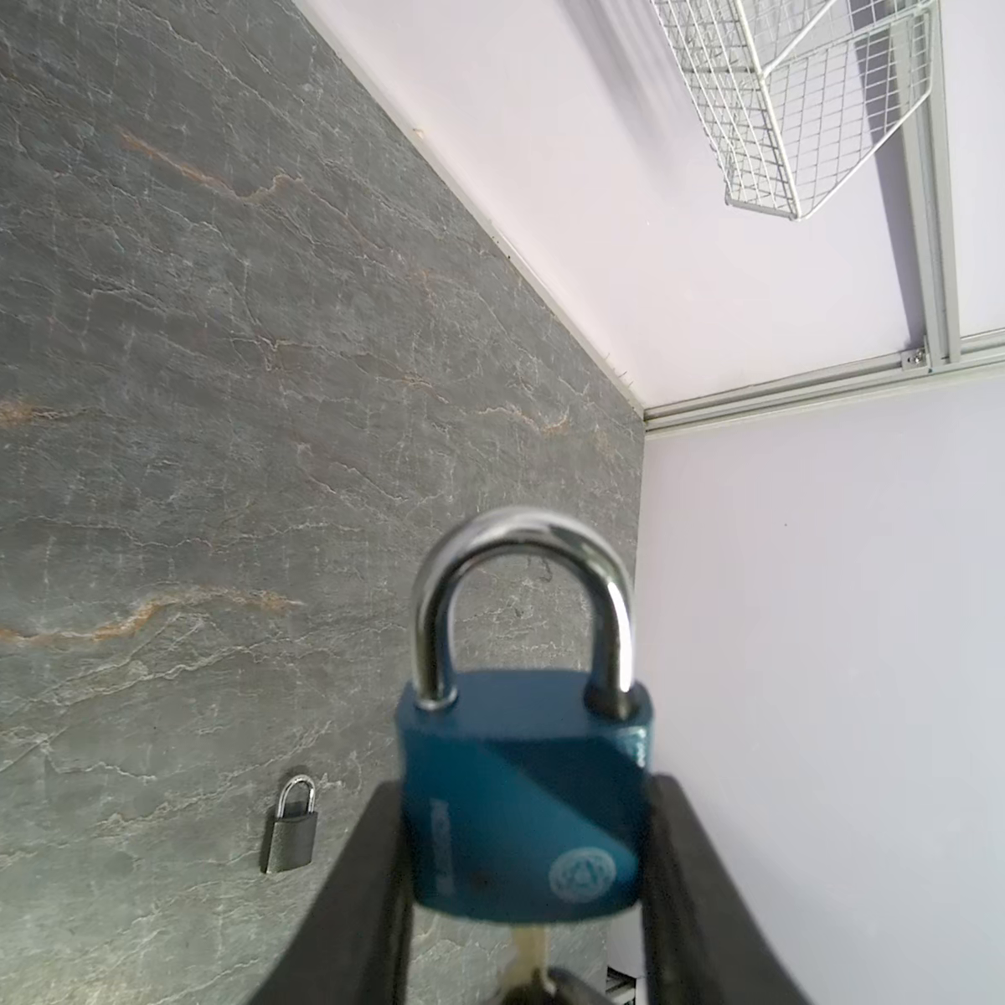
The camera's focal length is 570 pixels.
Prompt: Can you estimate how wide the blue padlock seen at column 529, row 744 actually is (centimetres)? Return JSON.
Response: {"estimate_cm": 3.6}

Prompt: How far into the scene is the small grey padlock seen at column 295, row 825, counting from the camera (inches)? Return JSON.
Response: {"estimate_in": 14.2}

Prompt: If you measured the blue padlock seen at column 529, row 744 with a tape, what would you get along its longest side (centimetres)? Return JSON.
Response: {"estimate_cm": 6.0}

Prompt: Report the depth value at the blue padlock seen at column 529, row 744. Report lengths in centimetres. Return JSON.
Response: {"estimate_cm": 7.8}

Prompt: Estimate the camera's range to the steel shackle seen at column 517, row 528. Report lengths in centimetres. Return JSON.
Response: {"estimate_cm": 7.5}

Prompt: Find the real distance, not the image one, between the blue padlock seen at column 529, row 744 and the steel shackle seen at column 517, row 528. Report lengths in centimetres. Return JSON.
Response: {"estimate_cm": 2.8}

